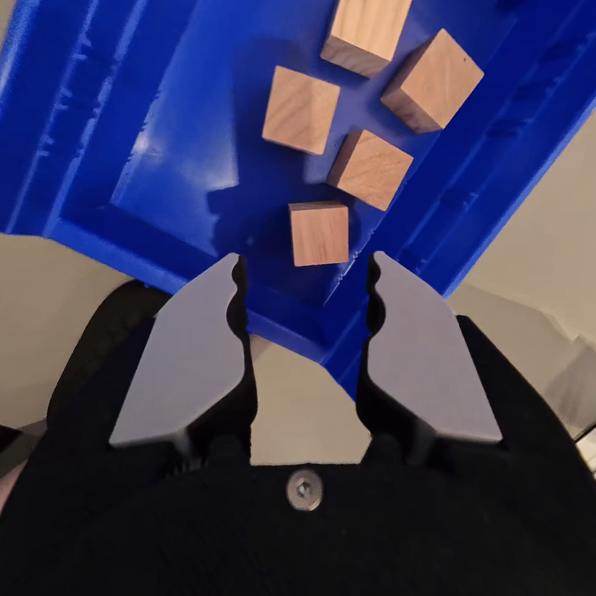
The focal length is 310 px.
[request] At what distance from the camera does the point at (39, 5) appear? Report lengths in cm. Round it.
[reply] 11
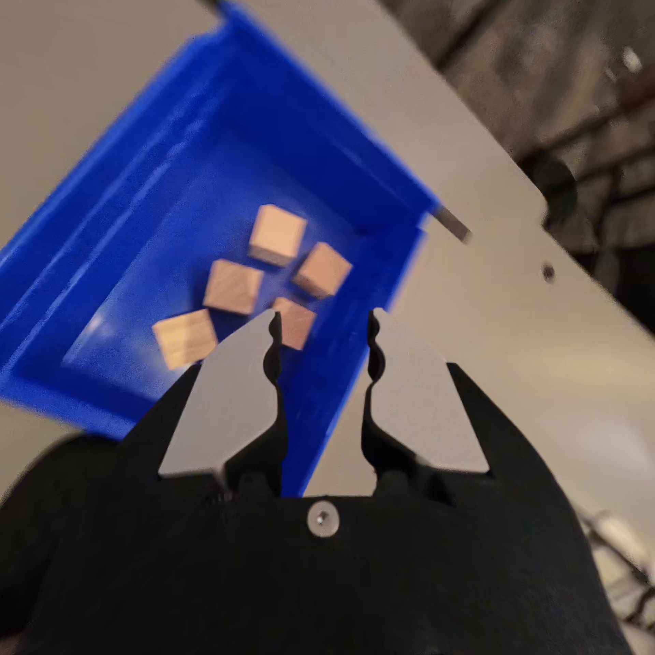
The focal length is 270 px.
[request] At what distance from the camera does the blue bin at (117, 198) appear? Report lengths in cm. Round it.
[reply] 19
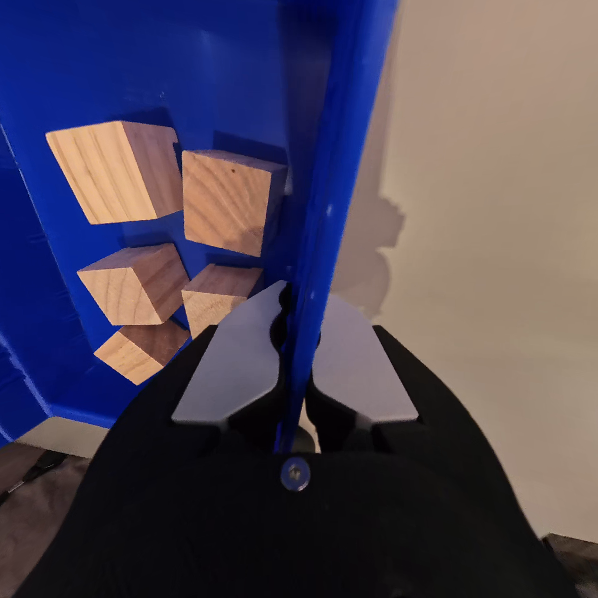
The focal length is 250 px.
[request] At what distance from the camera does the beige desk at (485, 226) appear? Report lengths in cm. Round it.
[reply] 14
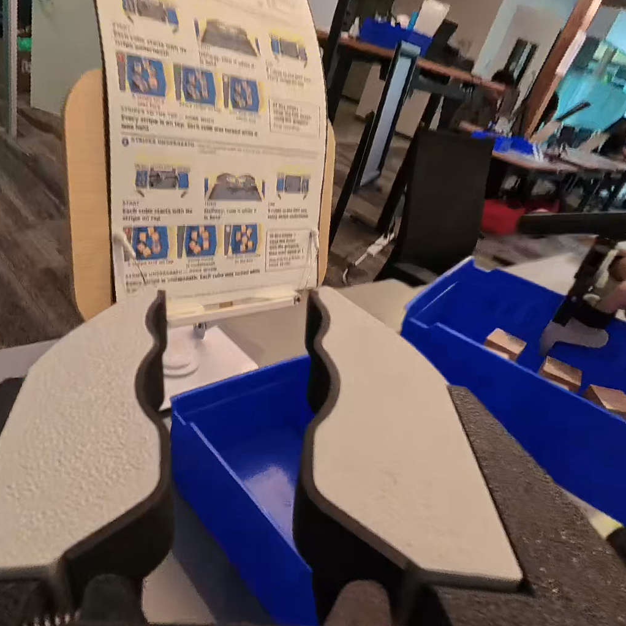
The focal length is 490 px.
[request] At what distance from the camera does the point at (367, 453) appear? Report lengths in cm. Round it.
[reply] 8
